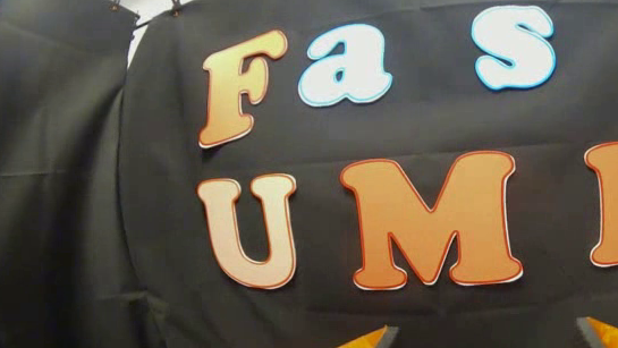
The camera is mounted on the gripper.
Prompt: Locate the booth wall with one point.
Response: (x=474, y=291)

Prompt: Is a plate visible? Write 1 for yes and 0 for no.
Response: 0

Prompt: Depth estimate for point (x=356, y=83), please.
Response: 81.8 centimetres.

